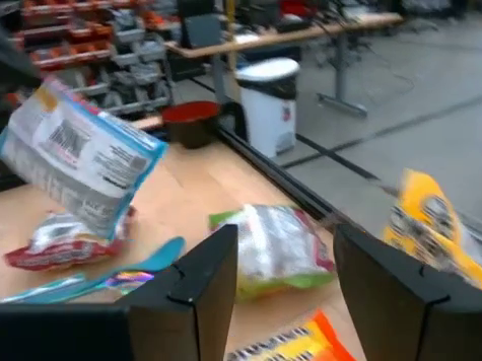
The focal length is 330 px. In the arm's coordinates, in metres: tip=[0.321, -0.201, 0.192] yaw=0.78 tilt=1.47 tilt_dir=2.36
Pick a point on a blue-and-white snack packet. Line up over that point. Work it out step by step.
Blue-and-white snack packet: at (77, 157)
Spot straight below the gripper: below the picture
Error right in the picture ≈ -0.159 m
Error up in the picture ≈ 0.162 m
Picture right, in the arm's axes = (cos(yaw), sin(yaw)) = (cos(0.78), sin(0.78)) = (0.711, 0.703)
Picture up, in the arm's axes = (-sin(yaw), cos(yaw)) = (-0.703, 0.711)
Move = error right × picture right + error up × picture up = -0.159 × (0.711, 0.703) + 0.162 × (-0.703, 0.711) = (-0.227, 0.003) m
Goal = tip + move = (0.321, -0.201) + (-0.227, 0.003) = (0.094, -0.198) m
Length of the move = √((-0.227)² + 0.003²) = 0.227 m
Lined up to begin with (within 0.02 m)? 0.227 ≥ 0.02, so no
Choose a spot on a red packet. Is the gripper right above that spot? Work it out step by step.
Red packet: at (60, 247)
Spot straight below the gripper: below the picture
Error right in the picture ≈ -0.239 m
Error up in the picture ≈ 0.201 m
Picture right, in the arm's axes = (cos(yaw), sin(yaw)) = (cos(0.78), sin(0.78)) = (0.711, 0.703)
Picture up, in the arm's axes = (-sin(yaw), cos(yaw)) = (-0.703, 0.711)
Move = error right × picture right + error up × picture up = -0.239 × (0.711, 0.703) + 0.201 × (-0.703, 0.711) = (-0.311, -0.025) m
Goal = tip + move = (0.321, -0.201) + (-0.311, -0.025) = (0.010, -0.226) m
Length of the move = √((-0.311)² + (-0.025)²) = 0.312 m
Lined up (within 0.02 m)? 0.312 ≥ 0.02, so no
